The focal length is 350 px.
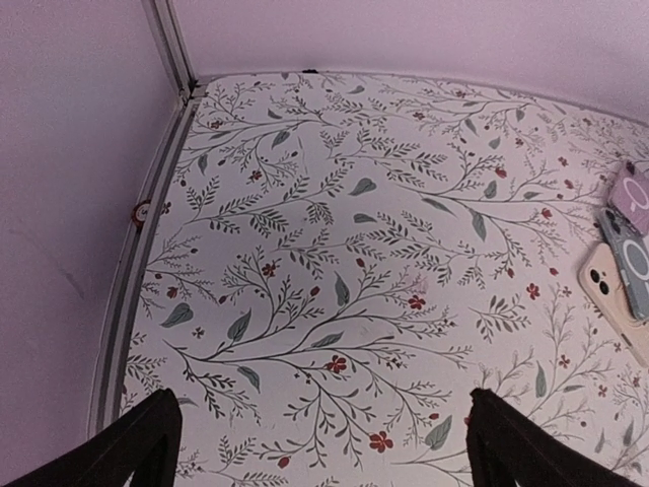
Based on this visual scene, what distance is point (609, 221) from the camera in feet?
1.043

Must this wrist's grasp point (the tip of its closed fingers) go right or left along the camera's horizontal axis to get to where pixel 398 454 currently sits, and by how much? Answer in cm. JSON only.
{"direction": "right", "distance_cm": 6.2}

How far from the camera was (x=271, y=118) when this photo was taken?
415mm

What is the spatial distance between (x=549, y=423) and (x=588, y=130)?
17.48 inches

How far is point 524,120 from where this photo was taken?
0.420m

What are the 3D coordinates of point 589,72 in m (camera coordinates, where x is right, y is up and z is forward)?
(0.453, 0.280, 0.414)

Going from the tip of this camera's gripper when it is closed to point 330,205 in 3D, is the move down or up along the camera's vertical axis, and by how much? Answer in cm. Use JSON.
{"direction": "up", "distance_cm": 8.5}

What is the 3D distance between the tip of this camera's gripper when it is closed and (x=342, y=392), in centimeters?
18.8

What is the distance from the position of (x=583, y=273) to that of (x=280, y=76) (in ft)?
1.523

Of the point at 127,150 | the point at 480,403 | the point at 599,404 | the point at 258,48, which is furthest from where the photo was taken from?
the point at 258,48

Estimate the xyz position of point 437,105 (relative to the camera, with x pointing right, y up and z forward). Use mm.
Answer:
(158, 181, 428)

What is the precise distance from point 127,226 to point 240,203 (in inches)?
6.57

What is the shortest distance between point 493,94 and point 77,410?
66.2 centimetres

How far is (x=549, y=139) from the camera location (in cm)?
40.3

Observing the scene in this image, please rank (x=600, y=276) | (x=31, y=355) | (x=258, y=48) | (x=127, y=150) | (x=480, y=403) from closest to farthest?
(x=480, y=403)
(x=31, y=355)
(x=600, y=276)
(x=127, y=150)
(x=258, y=48)

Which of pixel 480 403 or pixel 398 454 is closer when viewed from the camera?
pixel 480 403

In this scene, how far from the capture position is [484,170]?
0.373 meters

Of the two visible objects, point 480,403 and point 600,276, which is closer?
point 480,403

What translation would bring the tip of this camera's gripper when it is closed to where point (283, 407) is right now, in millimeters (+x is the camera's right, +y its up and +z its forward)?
(-31, -86, 165)

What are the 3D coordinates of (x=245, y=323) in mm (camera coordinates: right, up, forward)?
(-66, -74, 294)

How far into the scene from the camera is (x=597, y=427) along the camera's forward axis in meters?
0.229

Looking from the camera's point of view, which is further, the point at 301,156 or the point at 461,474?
the point at 301,156

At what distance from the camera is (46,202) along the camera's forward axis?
246 millimetres

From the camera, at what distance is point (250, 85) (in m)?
0.450

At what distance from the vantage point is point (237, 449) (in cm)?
24.1

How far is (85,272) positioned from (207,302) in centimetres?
14.8

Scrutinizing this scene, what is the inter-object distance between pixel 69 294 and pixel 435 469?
37.4 centimetres
